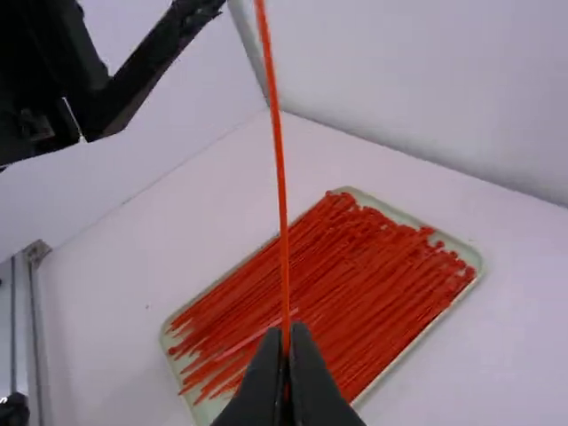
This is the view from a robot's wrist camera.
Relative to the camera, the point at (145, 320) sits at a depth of 523mm.
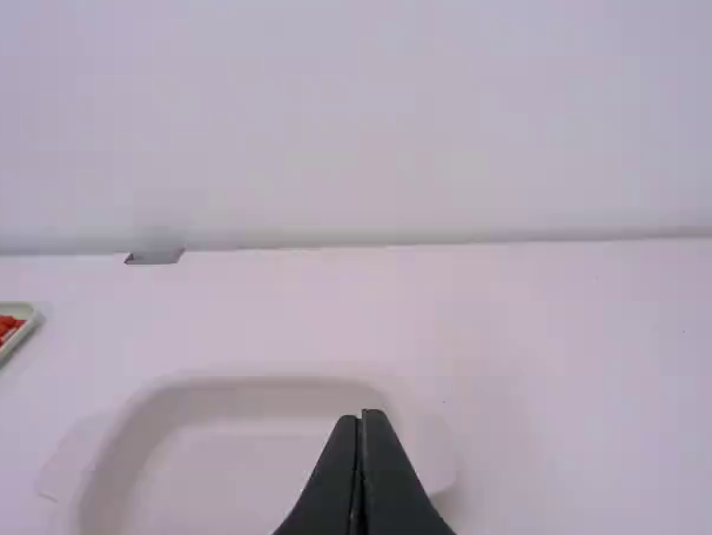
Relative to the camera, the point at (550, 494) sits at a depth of 285mm.
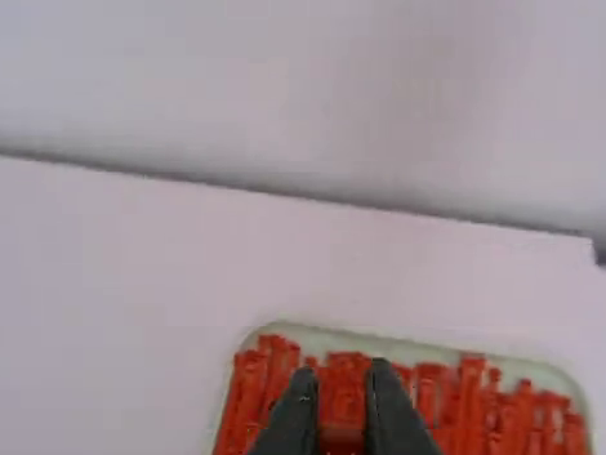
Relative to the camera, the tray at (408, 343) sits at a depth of 392mm.
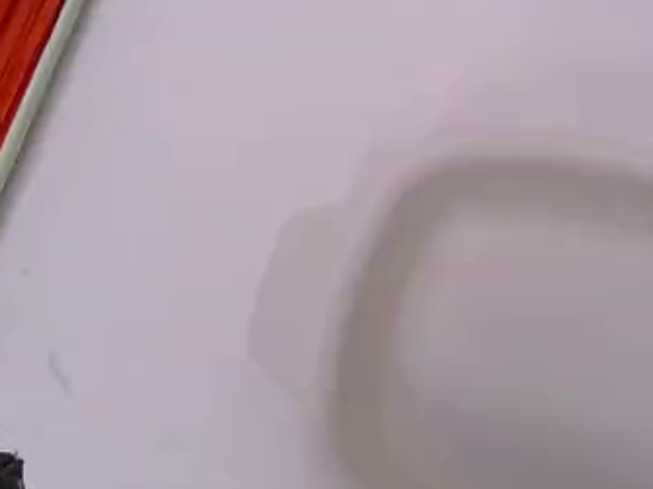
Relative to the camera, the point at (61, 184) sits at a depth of 325mm.
